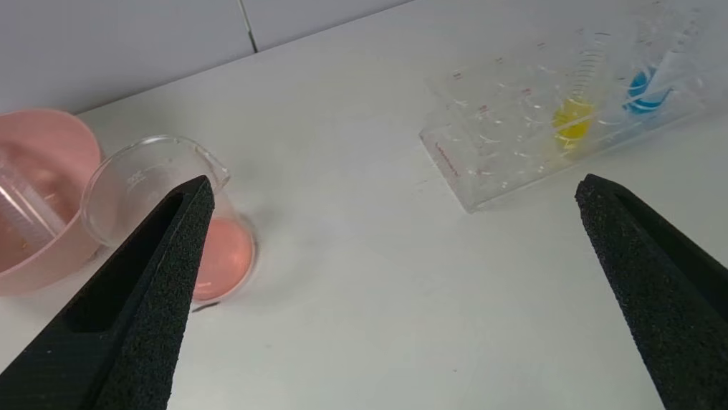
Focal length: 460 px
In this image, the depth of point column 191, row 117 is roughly 44.6 cm.
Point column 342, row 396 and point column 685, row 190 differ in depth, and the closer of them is point column 342, row 396.
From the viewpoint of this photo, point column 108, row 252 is 38.7 cm away.
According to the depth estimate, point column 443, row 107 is 42.9 cm from the camera.
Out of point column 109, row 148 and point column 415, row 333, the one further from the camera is point column 109, row 148.
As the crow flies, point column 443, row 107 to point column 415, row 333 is 21.1 cm.
